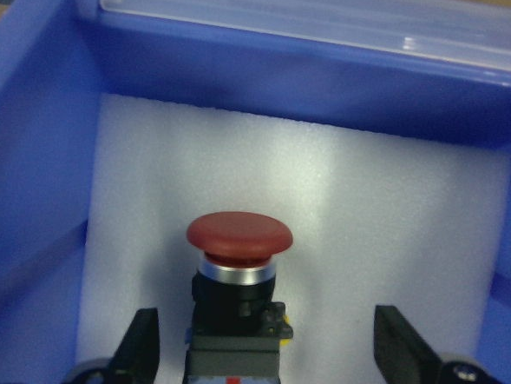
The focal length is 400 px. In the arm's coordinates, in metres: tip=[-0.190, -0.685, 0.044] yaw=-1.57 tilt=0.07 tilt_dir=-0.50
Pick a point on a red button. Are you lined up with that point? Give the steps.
Red button: pixel (234, 238)
Going straight down, the gripper lands at: (264, 320)
Error right in the image ≈ -0.012 m
Error up in the image ≈ 0.037 m
Image right, in the arm's axes = (cos(yaw), sin(yaw)) = (cos(-1.57), sin(-1.57)) = (0.001, -1.000)
Image up, in the arm's axes = (-sin(yaw), cos(yaw)) = (1.000, 0.001)
Move = error right * image right + error up * image up = -0.012 * (0.001, -1.000) + 0.037 * (1.000, 0.001) = (0.037, 0.012) m
Goal = tip + move = (-0.190, -0.685) + (0.037, 0.012) = (-0.153, -0.673) m
Length of the move = sqrt(0.037^2 + 0.012^2) = 0.039 m
Lined up (within 0.02 m)? 0.039 >= 0.02, so no
